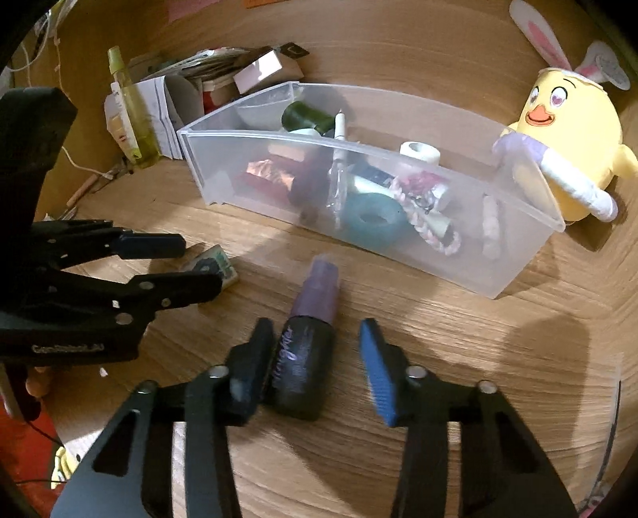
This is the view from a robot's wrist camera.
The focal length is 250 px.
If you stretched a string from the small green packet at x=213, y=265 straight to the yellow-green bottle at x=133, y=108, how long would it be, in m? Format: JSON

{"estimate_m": 0.313}

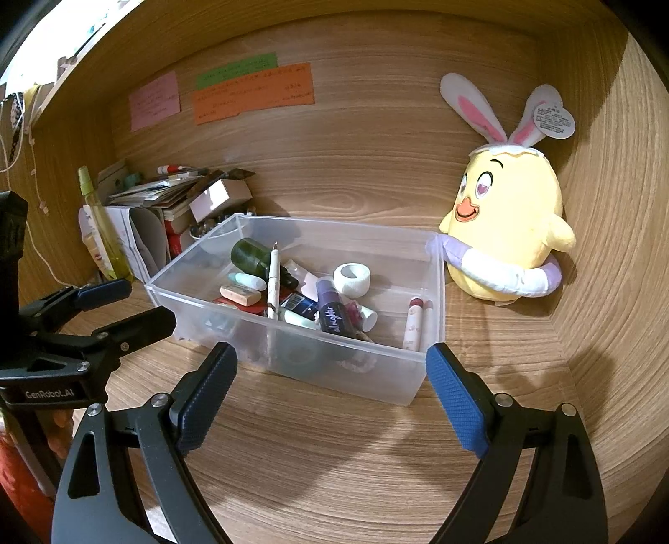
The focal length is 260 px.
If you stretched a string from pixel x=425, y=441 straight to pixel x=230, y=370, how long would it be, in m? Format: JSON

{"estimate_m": 0.153}

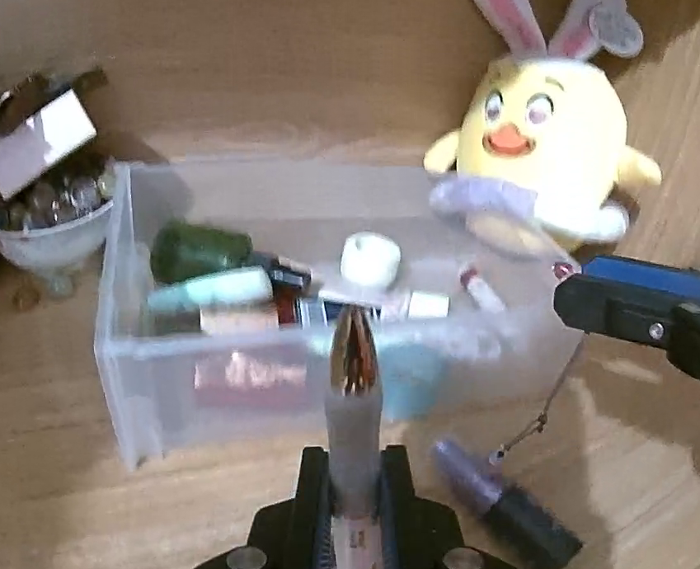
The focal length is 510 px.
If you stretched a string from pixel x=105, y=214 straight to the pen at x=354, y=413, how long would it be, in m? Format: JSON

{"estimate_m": 0.260}

